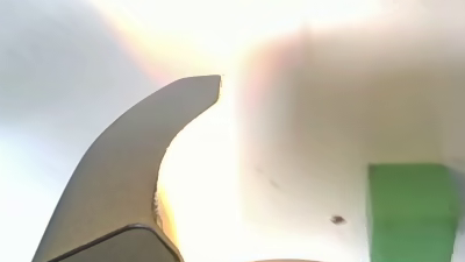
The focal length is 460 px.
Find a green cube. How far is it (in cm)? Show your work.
Pixel: (414, 217)
Edges: (367, 217), (459, 217)
Apparent span = 459 − 367 = 92 px
Actual span ≈ 4.1 cm
Distance from the camera = focal length × actual span ÷ apparent span = 460 × 4.1 ÷ 92 = 20.5 cm
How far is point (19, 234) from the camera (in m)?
0.36
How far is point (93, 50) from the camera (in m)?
0.24
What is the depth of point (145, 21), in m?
0.23
